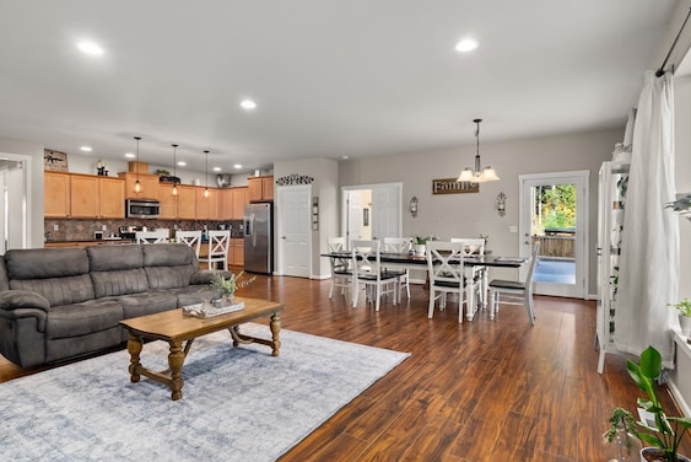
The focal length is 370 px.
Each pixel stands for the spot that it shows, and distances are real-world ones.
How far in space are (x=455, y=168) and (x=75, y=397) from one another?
6449 millimetres

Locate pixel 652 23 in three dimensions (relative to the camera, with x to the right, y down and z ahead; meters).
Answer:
(2.28, -1.54, 2.74)

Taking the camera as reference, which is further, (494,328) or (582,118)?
(582,118)

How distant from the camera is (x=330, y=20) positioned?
270cm

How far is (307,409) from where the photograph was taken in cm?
241

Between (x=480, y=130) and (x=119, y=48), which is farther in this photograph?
(x=480, y=130)

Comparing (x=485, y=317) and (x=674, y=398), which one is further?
(x=485, y=317)

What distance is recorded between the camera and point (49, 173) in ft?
23.5

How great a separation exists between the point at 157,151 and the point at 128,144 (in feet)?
2.35

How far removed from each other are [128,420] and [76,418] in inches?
13.2

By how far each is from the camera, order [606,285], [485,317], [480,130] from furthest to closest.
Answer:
[480,130] > [485,317] > [606,285]

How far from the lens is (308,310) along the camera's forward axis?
5222 mm

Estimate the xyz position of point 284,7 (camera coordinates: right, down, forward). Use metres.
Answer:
(-0.42, -1.54, 2.56)

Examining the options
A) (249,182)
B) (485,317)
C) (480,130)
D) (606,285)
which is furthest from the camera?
(249,182)

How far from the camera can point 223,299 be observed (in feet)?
10.7

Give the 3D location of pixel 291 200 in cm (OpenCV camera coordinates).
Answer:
(-125, -70, 861)

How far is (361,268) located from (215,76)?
338cm

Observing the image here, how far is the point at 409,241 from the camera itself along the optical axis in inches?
247

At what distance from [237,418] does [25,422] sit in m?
1.27

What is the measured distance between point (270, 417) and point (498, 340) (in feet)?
8.43

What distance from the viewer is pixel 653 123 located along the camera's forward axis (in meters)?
2.62

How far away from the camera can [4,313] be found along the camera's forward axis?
3036 millimetres

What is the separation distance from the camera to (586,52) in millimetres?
3186
